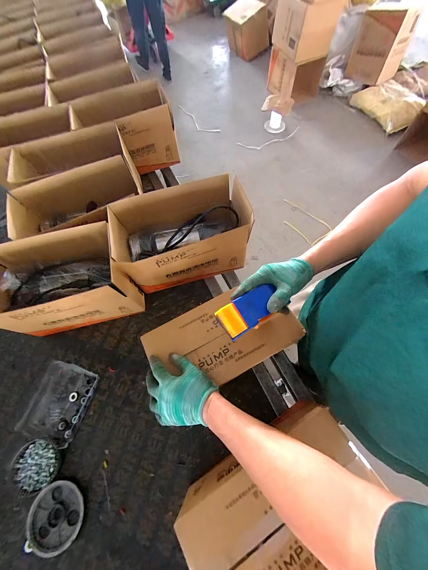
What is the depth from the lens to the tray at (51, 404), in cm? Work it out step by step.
Opposite edges: (68, 363), (31, 440)
Physical span across the view ≈ 22.2 cm
Span in pixels = √((68 - 31)² + (440 - 363)²) = 85 px
Focal length ≈ 210 px
Depth = focal length × physical span / span in pixels = 210 × 22.2 / 85 = 54.8 cm
